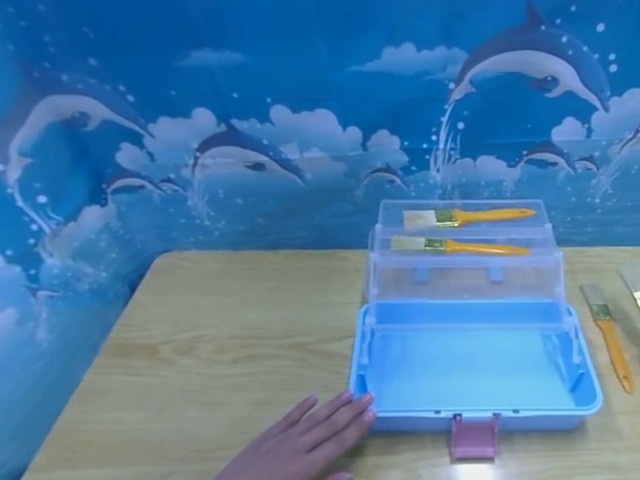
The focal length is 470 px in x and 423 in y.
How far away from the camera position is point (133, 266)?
80.1cm

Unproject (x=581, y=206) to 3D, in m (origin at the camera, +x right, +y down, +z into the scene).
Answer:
(0.385, -0.052, 0.631)

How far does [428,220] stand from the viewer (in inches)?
25.10

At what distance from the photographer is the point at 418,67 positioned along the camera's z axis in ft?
1.714

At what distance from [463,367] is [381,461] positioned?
0.498ft

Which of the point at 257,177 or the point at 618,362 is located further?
the point at 257,177

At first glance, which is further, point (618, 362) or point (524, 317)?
point (524, 317)

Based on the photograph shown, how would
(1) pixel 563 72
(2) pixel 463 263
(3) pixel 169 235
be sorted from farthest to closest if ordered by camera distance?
(3) pixel 169 235 → (2) pixel 463 263 → (1) pixel 563 72

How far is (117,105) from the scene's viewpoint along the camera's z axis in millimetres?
642

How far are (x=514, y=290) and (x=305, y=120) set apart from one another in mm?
392

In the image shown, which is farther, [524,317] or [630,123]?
[524,317]

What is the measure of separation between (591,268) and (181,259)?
25.60 inches

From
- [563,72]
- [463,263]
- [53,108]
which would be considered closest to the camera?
[563,72]

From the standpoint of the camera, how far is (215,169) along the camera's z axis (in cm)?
69.1

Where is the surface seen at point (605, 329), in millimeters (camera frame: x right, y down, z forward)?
(381, 137, 576)

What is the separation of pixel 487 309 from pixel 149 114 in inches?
20.98

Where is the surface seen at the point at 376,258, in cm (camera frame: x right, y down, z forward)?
(7.1, 2.6, 59.1)

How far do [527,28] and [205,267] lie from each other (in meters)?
0.596

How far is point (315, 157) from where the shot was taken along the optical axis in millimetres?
645

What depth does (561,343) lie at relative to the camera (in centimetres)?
58.0

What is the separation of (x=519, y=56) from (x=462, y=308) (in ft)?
1.233

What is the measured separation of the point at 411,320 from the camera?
63.6 centimetres

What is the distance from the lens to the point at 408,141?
23.85 inches
